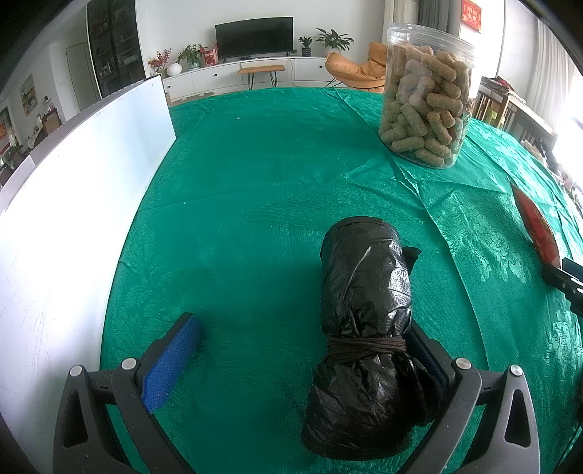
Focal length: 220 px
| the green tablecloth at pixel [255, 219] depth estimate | 0.162 m |
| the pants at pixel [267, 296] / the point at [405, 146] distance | Not in frame |
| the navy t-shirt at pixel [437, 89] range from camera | No navy t-shirt in this image |
